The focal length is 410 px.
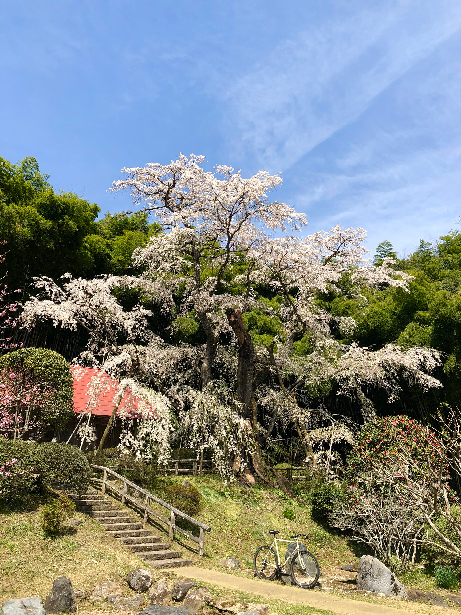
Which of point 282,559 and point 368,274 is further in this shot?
point 368,274

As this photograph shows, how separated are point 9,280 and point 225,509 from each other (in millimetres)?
9263

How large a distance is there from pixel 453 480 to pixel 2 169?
59.2 feet

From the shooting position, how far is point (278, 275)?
12.9 m

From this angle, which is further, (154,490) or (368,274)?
(368,274)

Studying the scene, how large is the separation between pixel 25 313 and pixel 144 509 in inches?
228

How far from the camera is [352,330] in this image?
46.5 ft

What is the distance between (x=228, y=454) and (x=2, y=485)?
599 cm

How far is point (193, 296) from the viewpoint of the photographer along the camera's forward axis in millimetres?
12664

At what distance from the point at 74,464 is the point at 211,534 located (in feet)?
12.2

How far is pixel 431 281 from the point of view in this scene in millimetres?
16938

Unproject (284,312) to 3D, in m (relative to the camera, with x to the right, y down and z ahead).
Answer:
(1.88, 0.18, 14.27)

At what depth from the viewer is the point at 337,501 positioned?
1143 centimetres

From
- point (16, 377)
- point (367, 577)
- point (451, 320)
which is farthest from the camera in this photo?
point (451, 320)

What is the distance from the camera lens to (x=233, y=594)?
5.94 meters

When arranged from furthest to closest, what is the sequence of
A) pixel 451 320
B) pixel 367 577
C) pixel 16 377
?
pixel 451 320 → pixel 16 377 → pixel 367 577

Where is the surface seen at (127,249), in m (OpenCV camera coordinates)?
(-3.98, -2.25, 15.88)

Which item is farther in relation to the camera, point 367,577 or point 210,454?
point 210,454

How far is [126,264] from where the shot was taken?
1570 centimetres

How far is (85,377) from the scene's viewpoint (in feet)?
45.8

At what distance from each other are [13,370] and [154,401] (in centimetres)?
343

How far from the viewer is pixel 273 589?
6.66 m

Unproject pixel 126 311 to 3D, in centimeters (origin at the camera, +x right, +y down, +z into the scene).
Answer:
(-373, 16, 1480)
